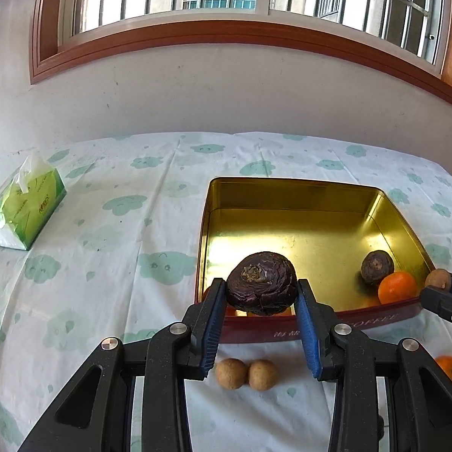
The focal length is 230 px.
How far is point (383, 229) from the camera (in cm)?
29.8
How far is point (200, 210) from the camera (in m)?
0.300
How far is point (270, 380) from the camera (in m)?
0.141
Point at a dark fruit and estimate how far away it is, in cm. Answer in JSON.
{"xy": [260, 284], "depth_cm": 10.6}
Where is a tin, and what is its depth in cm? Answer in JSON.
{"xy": [401, 229], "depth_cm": 25.2}
